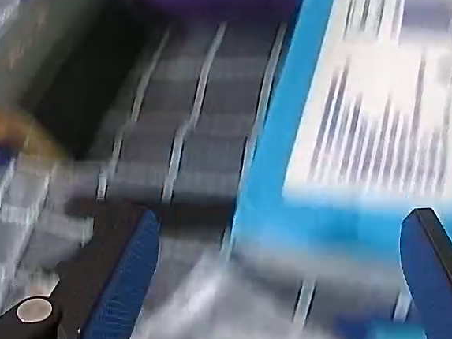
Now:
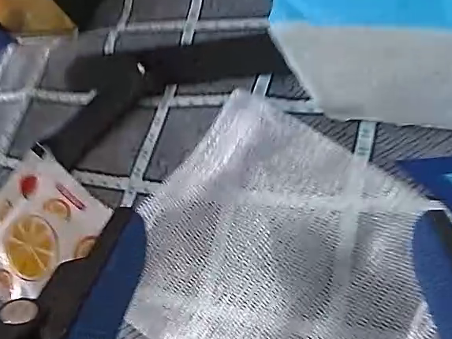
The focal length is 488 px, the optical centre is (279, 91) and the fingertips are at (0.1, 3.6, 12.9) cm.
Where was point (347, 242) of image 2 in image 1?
out of view
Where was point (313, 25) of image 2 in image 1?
[264, 240]
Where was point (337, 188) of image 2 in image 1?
out of view
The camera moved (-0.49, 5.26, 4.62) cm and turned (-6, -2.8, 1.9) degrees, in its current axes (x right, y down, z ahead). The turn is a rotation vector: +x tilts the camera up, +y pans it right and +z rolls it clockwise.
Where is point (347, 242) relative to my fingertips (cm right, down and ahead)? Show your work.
Match in image 1: out of view, so can't triangulate
Estimated depth ~ 14.5 cm
Right of the camera ~ 2.1 cm
Down from the camera ~ 4.7 cm
Offset = (right, down, depth) - fingertips = (2.1, 4.7, 14.5) - (0.1, 3.6, 12.9) = (2.0, 1.1, 1.6) cm
Between the fingers? maybe
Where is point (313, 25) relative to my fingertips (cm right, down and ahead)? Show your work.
Match in image 1: (264, 240)
Lens distortion: small
With the camera's turn undone = (264, 240) rotated by (6, 2.8, -1.9) degrees = (292, 186)
Disparity in y = 186 - 25 = 161 px
Pixels from centre = 186 - 91 = 95 px
Depth = (focal length * move down - pixels from centre * move ahead) / disparity = (488 * 5.26 - 95 * 4.62) / 161 = (2566.88 - 438.9) / 161 = 2127.98 / 161 = 13.2 cm
Right of the camera = (x - centre x) * depth / focal length = (313 - 279) * 13.2 / 488 = 0.9 cm
Down from the camera = (y - centre y) * depth / focal length = (25 - 91) * 13.2 / 488 = -1.8 cm
Offset = (right, down, depth) - fingertips = (0.9, -1.8, 13.2) - (0.1, 3.6, 12.9) = (0.8, -5.4, 0.3) cm
Between the fingers? no
